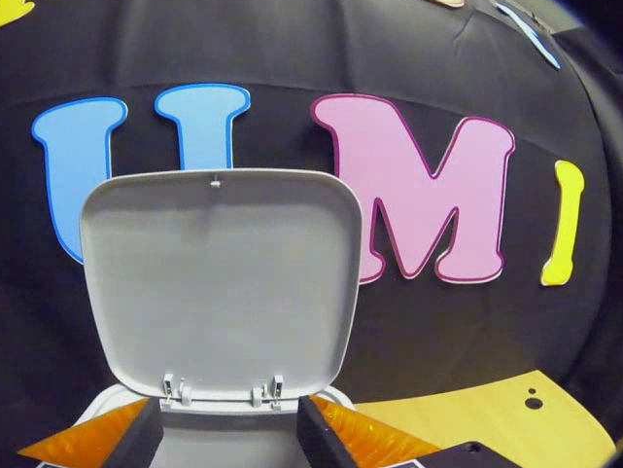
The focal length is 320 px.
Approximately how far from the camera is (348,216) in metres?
0.206

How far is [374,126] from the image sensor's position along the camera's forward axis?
1.336 ft

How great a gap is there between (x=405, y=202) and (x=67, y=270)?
1.756 ft

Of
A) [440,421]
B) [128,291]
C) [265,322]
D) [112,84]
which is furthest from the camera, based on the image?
[440,421]

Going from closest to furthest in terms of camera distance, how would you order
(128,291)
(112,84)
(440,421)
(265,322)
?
(128,291), (265,322), (112,84), (440,421)

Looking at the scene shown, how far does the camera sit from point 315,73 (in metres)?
0.386

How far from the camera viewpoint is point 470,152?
430 mm

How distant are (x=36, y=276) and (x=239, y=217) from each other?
1.525 feet

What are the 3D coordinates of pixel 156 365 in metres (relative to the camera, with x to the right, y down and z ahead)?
(-0.113, 0.113, 0.194)

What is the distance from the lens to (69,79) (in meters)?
0.314

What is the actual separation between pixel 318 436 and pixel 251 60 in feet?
1.509

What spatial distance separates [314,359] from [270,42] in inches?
17.62

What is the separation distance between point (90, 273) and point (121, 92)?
13.13 inches

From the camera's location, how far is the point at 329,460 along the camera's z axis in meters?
0.083

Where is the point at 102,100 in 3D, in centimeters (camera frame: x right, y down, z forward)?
(-27.4, -23.1, 33.1)

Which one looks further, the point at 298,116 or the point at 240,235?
the point at 298,116

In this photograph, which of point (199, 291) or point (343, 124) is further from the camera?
point (343, 124)

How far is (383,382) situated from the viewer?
1.764 feet

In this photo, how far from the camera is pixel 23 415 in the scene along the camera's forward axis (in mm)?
382

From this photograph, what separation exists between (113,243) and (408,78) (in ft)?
1.512

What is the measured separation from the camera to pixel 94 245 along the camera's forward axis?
0.547ft

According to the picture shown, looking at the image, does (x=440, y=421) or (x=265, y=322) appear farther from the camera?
(x=440, y=421)

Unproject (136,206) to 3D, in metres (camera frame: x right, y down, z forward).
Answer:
(-0.106, -0.022, 0.170)
